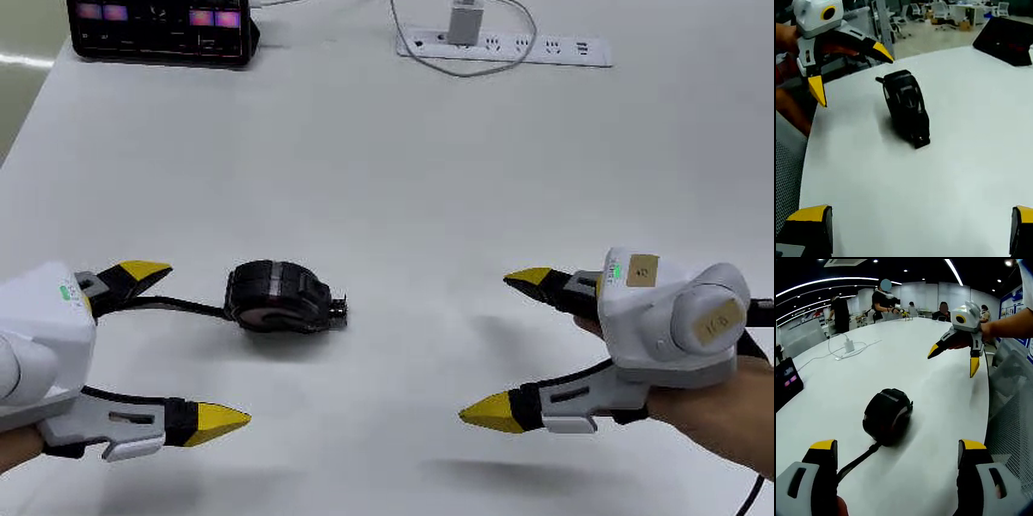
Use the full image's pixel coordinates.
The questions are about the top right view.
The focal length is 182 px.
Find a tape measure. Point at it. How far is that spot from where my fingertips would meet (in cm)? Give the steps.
Where the fingertips would meet: pixel (927, 201), depth ≈ 12.5 cm
Tape measure: pixel (907, 105), depth ≈ 23.7 cm
Forward = object depth − fingertip depth = 23.7 − 12.5 = 11.2 cm
Right of the fingertips ≈ -2.3 cm
Down from the fingertips ≈ -7.9 cm
Distance = √(forward² + right² + down²) = √(11.2² + (-2.3)² + (-7.9)²) = 13.9 cm
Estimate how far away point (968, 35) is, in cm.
331.0
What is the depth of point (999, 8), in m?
3.782
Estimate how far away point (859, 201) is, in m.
0.190
